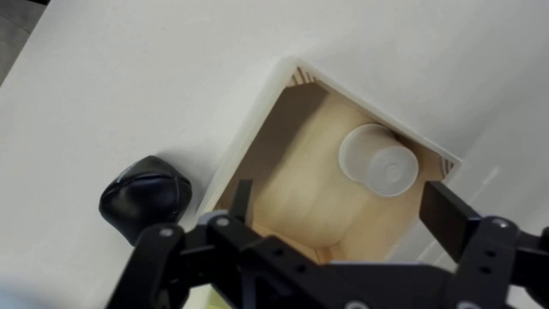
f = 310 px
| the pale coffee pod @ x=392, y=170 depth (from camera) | 21.6 cm |
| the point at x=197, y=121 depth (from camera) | 24.2 cm |
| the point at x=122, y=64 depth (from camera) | 22.4 cm |
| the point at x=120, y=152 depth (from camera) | 24.2 cm |
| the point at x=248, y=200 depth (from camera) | 13.5 cm |
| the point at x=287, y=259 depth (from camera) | 8.8 cm |
